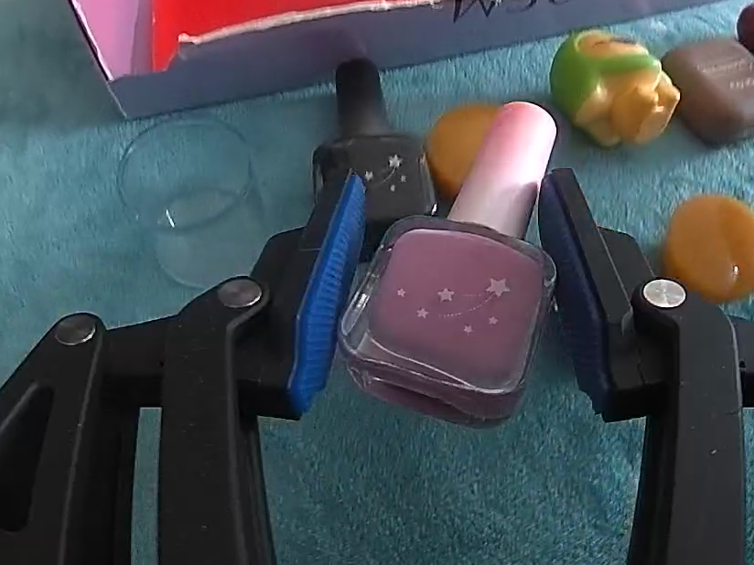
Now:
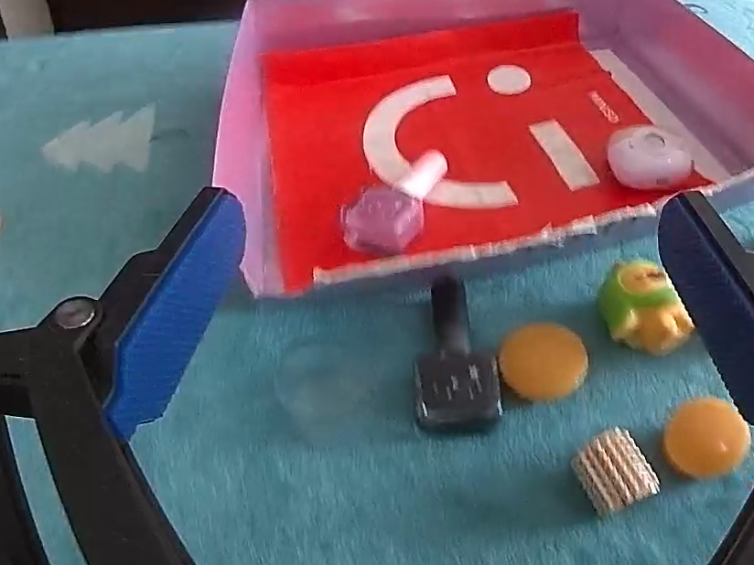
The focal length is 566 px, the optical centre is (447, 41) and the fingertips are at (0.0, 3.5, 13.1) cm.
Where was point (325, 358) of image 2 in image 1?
[200, 170]
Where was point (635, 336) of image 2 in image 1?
[605, 121]
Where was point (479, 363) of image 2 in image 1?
[402, 153]
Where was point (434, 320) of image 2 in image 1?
[339, 109]
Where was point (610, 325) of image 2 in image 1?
[570, 107]
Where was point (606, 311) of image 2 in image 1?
[562, 92]
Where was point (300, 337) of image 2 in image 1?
[171, 147]
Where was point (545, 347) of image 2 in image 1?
[485, 120]
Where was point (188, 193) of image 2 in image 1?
[59, 6]
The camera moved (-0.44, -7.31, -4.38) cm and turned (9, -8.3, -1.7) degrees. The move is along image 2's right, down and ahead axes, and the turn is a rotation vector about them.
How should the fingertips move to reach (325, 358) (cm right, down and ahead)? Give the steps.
Match in image 1: (200, 170)
Lens distortion: too large to triangulate
Depth ≈ 22.0 cm
Right of the camera ≈ -5.5 cm
Down from the camera ≈ 14.2 cm
Offset = (right, down, depth) − fingertips = (-5.5, 14.2, 22.0) − (0.0, 3.5, 13.1) = (-5.5, 10.7, 8.9) cm
Between the fingers? no
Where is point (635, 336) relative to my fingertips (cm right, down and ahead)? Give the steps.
Match in image 1: (605, 121)
Lens distortion: too large to triangulate
Depth ≈ 21.2 cm
Right of the camera ≈ 8.2 cm
Down from the camera ≈ 12.9 cm
Offset = (right, down, depth) − fingertips = (8.2, 12.9, 21.2) − (0.0, 3.5, 13.1) = (8.2, 9.4, 8.1) cm
Between the fingers? no
